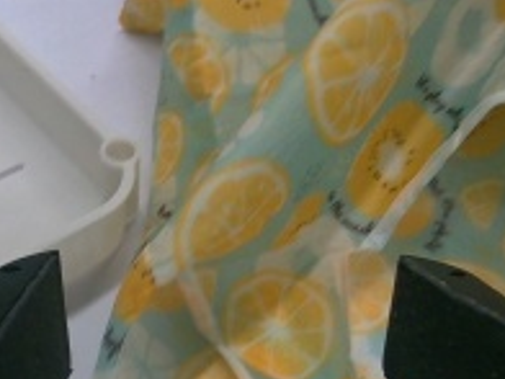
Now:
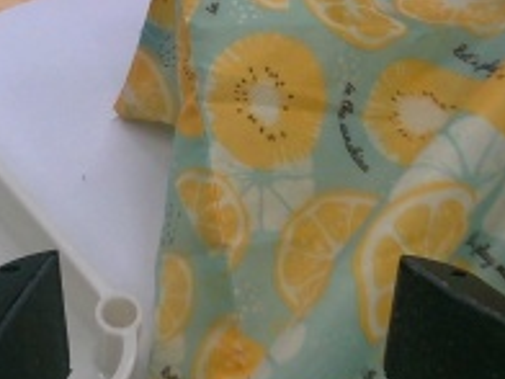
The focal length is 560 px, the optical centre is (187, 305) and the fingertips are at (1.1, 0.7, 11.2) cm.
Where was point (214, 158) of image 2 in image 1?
[198, 22]
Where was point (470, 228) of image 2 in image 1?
[413, 56]
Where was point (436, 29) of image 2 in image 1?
out of view
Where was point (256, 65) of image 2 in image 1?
out of view
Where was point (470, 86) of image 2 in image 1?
out of view
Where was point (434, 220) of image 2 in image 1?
[370, 28]
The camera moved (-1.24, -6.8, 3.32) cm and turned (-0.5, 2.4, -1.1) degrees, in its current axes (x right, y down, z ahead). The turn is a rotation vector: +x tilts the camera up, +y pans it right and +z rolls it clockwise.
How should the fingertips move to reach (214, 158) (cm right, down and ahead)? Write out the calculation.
Same point in image 1: (198, 22)
Lens distortion: small
Without the rotation = (198, 22) rotated by (0.5, -2.4, 1.1) degrees = (180, 16)
Parallax in y = 16 - 158 = -142 px
Pixels from centre = 16 - 305 = -289 px
Depth = (focal length * move down - pixels from centre * move ahead) / parallax = (560 * (-6.8) - (-289) * 3.32) / (-142) = (-3808 - (-959.48)) / (-142) = -2848.52 / (-142) = 20.1 cm
Right of the camera = (x - centre x) * depth / focal length = (214 - 187) * 20.1 / 560 = 1.0 cm
Down from the camera = (y - centre y) * depth / focal length = (158 - 305) * 20.1 / 560 = -5.3 cm
From the fingertips = (right, down, depth) - fingertips = (1.0, -5.3, 20.1) - (1.1, 0.7, 11.2) = (-0.1, -6.0, 8.9) cm
Between the fingers? no
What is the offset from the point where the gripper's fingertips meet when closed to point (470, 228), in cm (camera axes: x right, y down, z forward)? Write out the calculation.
Same point in image 1: (413, 56)
Lens distortion: small
Without the rotation = (413, 56) rotated by (0.5, -2.4, 1.1) degrees = (392, 58)
Parallax in y = 58 - 228 = -170 px
Pixels from centre = 58 - 305 = -247 px
Depth = (focal length * move down - pixels from centre * move ahead) / parallax = (560 * (-6.8) - (-247) * 3.32) / (-170) = (-3808 - (-820.04)) / (-170) = -2987.96 / (-170) = 17.6 cm
Right of the camera = (x - centre x) * depth / focal length = (470 - 187) * 17.6 / 560 = 8.9 cm
Down from the camera = (y - centre y) * depth / focal length = (228 - 305) * 17.6 / 560 = -2.4 cm
From the fingertips = (right, down, depth) - fingertips = (8.9, -2.4, 17.6) - (1.1, 0.7, 11.2) = (7.8, -3.1, 6.4) cm
Between the fingers? no
